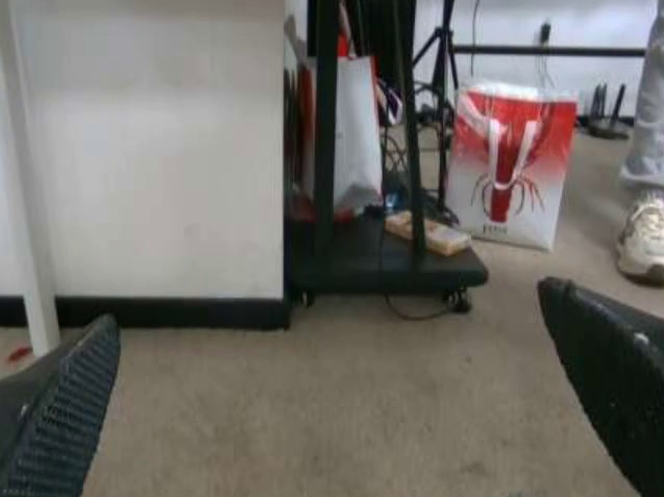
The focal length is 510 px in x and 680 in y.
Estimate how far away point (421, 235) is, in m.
1.058
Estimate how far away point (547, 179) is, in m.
1.292
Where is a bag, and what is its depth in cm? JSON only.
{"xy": [514, 130], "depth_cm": 128.3}
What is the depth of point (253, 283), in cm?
95.6
